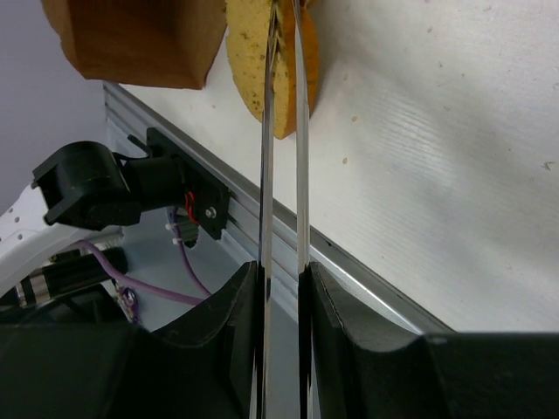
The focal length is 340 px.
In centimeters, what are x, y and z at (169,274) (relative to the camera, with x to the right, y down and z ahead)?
(-19.6, 9.9, 57.3)

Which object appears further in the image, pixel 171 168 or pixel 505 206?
pixel 171 168

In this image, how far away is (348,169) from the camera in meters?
0.249

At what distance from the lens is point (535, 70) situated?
156 millimetres

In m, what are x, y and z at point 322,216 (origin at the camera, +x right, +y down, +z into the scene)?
(0.029, 0.002, 0.280)

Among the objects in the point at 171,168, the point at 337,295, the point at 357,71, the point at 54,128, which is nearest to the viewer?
the point at 337,295

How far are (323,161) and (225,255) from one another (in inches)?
7.65

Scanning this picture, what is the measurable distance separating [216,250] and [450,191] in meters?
0.293

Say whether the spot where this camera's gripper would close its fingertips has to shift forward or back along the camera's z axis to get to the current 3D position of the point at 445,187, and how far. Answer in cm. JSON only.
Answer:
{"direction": "forward", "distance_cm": 5.0}

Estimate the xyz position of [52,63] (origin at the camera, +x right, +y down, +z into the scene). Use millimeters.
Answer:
(-363, -236, 528)

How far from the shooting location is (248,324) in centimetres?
9.8

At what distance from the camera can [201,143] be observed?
0.400 metres

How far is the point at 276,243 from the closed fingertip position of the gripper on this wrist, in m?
0.179

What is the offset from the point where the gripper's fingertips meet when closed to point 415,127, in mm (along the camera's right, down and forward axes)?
(78, -70, 55)

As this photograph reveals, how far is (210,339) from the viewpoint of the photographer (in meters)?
0.062

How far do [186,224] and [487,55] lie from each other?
0.389 meters

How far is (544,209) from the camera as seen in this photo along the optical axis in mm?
165

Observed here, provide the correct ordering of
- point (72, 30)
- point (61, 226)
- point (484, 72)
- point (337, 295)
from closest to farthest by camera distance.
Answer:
point (337, 295) < point (484, 72) < point (72, 30) < point (61, 226)

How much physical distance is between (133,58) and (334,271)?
27.1 centimetres

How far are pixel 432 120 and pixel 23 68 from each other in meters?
0.594

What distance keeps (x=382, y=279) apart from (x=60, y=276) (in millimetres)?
653

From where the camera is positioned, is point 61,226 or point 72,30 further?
point 61,226

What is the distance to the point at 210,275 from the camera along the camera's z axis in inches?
17.70

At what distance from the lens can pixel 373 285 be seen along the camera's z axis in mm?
257

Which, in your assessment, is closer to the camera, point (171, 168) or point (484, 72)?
point (484, 72)

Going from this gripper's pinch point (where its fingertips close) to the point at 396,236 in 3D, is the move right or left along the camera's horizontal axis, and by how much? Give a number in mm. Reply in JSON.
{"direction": "right", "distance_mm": 76}

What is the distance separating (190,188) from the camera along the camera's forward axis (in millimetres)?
411
